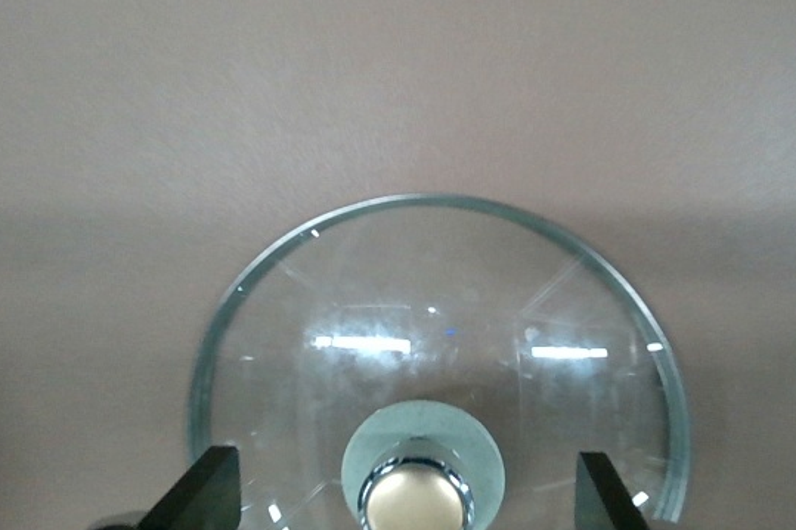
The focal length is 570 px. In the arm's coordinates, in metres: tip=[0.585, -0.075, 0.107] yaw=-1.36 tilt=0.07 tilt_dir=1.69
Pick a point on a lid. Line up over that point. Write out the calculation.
Lid: pixel (440, 334)
Spot straight below the gripper: (434, 396)
Gap right in the picture: about 0.001 m
Gap up in the picture: about 0.020 m
Picture right, in the arm's axes = (cos(yaw), sin(yaw)) = (cos(-1.36), sin(-1.36)) = (0.209, -0.978)
Picture up, in the arm's axes = (-sin(yaw), cos(yaw)) = (0.978, 0.209)
Move = gap right * picture right + gap up * picture up = 0.001 * (0.209, -0.978) + 0.020 * (0.978, 0.209) = (0.020, 0.003) m
New position = tip + move = (0.585, -0.075) + (0.020, 0.003) = (0.605, -0.072) m
Length of the move = sqrt(0.020^2 + 0.003^2) = 0.02022 m
Lined up already (within 0.02 m)? 0.02022 >= 0.02, so no
